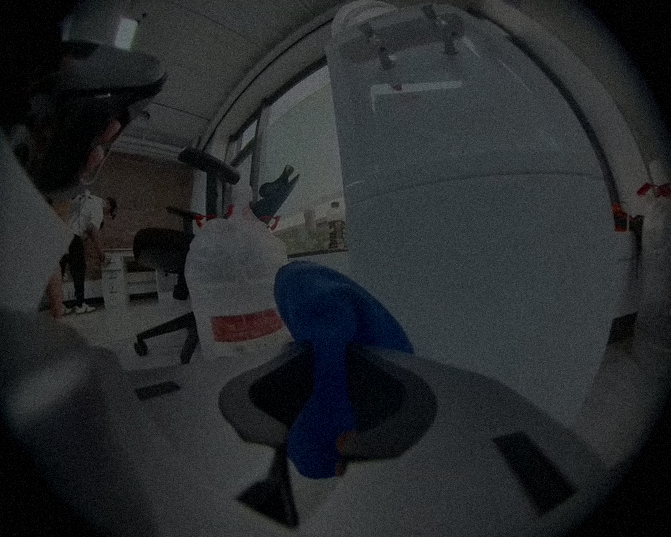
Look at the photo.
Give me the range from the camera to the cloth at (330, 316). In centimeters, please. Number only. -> 9.8
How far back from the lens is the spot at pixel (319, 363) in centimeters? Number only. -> 9.3
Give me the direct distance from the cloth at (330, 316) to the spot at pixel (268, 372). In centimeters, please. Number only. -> 4.9
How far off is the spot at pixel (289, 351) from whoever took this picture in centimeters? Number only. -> 8.4
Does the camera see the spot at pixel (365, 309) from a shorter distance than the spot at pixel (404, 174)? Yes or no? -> Yes.
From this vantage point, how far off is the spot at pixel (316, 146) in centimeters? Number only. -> 108.5
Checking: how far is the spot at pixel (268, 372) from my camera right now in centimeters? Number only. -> 6.1
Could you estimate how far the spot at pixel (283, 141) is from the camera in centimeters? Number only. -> 129.1
